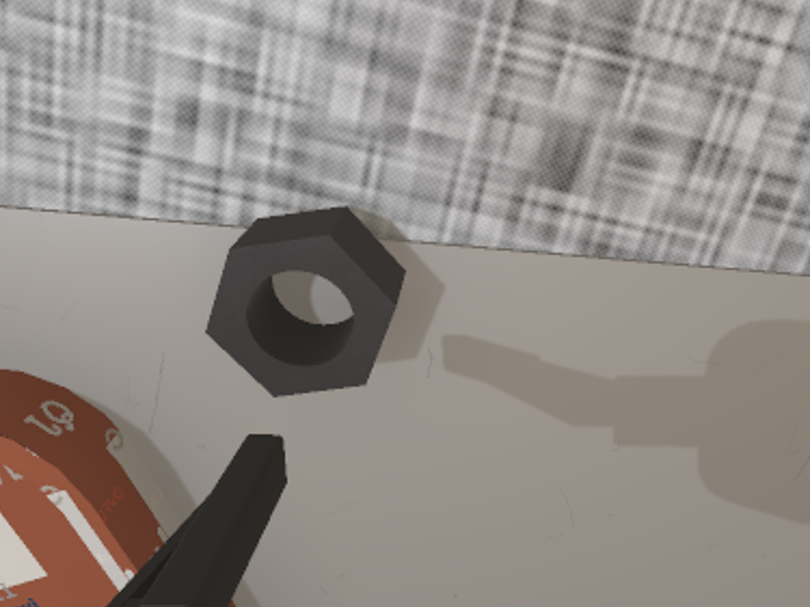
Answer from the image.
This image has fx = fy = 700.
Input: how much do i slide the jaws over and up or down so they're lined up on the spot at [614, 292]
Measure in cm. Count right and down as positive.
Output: 2.0, -0.8
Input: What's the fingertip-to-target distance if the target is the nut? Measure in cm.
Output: 7.9
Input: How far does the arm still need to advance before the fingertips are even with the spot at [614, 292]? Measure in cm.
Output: 6.2
